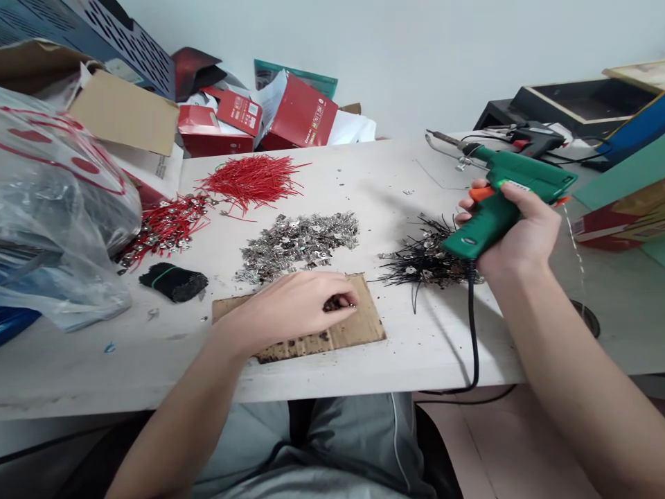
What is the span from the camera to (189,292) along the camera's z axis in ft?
1.002

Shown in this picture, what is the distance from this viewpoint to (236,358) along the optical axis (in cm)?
18.5

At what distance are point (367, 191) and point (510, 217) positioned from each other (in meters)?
0.240

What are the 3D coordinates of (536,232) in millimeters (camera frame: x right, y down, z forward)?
(184, -20, 194)

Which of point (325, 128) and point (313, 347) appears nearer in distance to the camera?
point (313, 347)

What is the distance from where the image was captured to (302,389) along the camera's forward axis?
0.245 m

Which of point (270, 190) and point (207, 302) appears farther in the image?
point (270, 190)

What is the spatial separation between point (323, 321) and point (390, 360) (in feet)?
0.354

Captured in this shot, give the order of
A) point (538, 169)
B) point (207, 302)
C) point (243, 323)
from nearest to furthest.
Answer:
point (243, 323) < point (538, 169) < point (207, 302)

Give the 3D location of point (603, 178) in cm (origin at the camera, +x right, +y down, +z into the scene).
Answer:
(41.5, -14.4, 32.4)

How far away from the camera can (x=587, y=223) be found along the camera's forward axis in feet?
0.965

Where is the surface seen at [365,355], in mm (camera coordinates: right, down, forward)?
(39, 162, 253)

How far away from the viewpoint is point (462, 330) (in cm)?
25.6

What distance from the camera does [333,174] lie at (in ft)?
1.448

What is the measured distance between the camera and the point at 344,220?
366mm

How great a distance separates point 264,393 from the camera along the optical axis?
248 mm

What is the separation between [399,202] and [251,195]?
275 mm

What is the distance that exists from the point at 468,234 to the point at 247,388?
335mm

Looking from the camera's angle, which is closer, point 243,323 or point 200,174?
point 243,323

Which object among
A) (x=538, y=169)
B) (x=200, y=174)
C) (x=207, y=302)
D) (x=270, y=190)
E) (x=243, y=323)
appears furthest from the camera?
(x=200, y=174)

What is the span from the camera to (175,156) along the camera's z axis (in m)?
0.490

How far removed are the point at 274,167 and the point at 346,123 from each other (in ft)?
2.286

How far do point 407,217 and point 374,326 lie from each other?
0.229 metres
